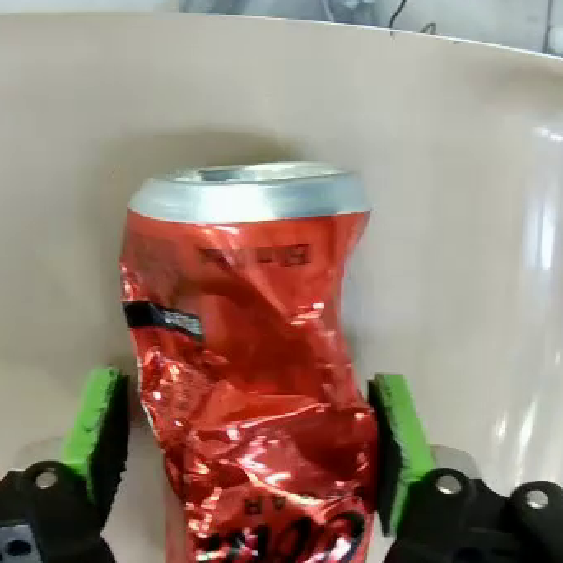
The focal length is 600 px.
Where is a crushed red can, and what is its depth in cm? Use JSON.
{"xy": [236, 252], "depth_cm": 10.7}
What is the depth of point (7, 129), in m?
0.135
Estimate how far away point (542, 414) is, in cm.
18.0
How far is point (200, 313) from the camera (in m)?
0.116
